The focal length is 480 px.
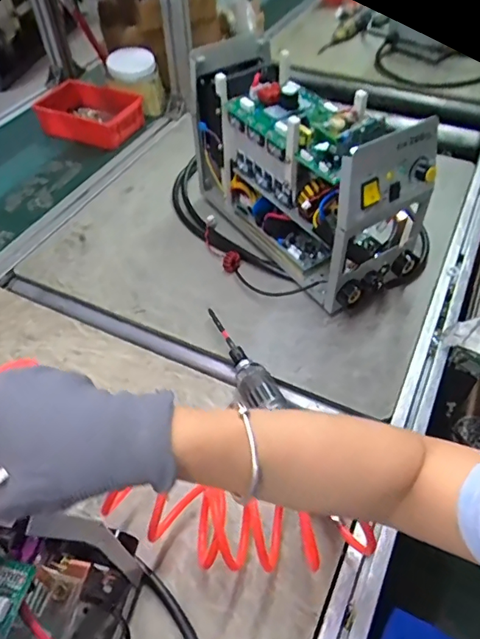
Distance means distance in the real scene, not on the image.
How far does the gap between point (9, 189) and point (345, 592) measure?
0.836 meters

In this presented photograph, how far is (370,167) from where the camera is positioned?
0.532m

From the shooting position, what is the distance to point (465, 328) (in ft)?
2.005

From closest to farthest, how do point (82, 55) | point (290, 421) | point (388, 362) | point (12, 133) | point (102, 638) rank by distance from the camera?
1. point (290, 421)
2. point (102, 638)
3. point (388, 362)
4. point (12, 133)
5. point (82, 55)

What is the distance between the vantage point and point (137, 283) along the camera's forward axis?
28.34 inches

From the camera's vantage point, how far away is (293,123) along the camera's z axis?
0.586 m

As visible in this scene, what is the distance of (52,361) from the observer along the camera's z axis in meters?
0.641

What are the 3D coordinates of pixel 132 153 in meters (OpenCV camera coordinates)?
(-0.215, -0.333, 0.966)

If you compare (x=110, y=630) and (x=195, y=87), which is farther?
(x=195, y=87)

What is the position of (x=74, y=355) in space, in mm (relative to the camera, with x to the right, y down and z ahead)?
(-220, 48, 641)

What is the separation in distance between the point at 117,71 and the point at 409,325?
2.713 ft

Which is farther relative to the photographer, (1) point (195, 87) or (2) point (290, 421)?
(1) point (195, 87)

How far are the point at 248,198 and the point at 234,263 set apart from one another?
0.400 feet

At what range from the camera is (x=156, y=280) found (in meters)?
0.724

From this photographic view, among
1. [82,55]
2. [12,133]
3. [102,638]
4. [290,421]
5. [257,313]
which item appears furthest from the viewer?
[82,55]

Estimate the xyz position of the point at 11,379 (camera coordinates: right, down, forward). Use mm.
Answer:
(-122, 32, 257)

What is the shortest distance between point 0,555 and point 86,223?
0.615 m

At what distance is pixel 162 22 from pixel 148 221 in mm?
468

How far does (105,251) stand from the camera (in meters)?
0.776

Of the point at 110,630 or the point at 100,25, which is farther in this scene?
the point at 100,25

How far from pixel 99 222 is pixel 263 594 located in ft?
2.031

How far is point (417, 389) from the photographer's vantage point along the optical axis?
0.592 meters

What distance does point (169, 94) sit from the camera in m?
1.095
